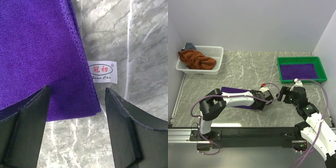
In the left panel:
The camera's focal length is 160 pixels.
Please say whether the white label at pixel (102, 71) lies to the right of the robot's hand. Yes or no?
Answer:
Yes.
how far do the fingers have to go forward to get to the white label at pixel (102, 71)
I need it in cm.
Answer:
1.7
